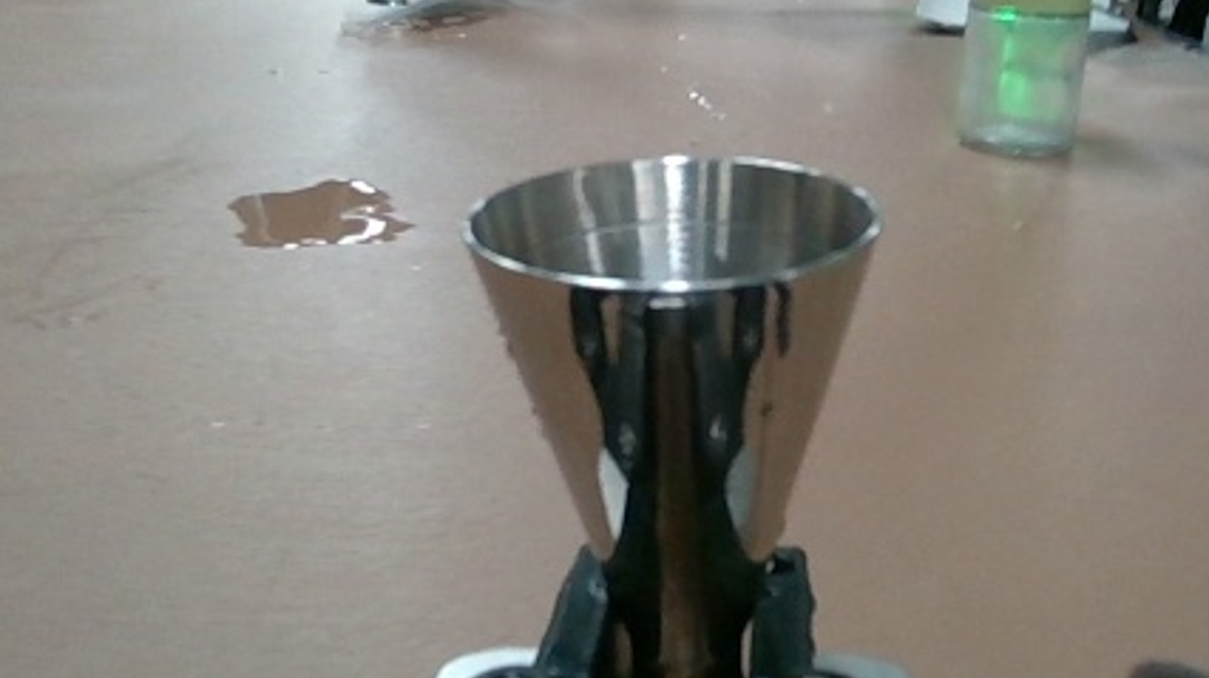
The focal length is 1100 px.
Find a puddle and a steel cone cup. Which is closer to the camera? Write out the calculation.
Puddle: at (341, 208), depth ≈ 51.1 cm
Steel cone cup: at (671, 293), depth ≈ 11.0 cm
Compare the depths: 11.0 < 51.1
Answer: steel cone cup
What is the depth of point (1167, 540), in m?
0.284
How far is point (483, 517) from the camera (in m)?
0.280
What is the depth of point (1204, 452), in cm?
32.9
